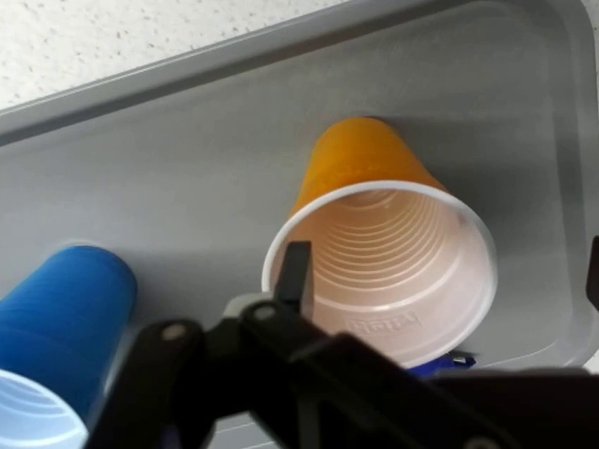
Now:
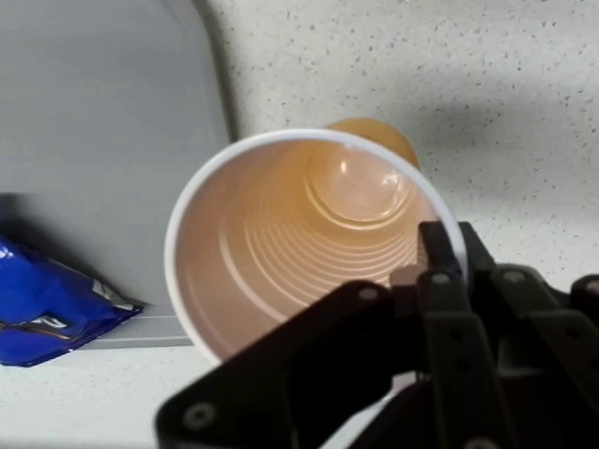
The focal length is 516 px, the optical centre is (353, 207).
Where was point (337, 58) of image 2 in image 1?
out of view
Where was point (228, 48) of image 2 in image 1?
out of view
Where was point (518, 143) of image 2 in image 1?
out of view
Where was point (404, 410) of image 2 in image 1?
on the gripper
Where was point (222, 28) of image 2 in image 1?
out of view
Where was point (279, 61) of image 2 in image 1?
out of view
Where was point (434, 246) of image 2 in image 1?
on the gripper
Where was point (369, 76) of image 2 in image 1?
out of view
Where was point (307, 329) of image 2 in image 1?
on the gripper
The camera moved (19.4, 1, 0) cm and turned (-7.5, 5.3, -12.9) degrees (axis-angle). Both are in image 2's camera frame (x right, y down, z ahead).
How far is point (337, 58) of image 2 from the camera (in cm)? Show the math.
Match in image 1: out of view, so can't triangulate
Depth ≈ 28.6 cm
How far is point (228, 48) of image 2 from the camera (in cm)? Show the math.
Match in image 1: out of view, so can't triangulate
Depth ≈ 28.3 cm
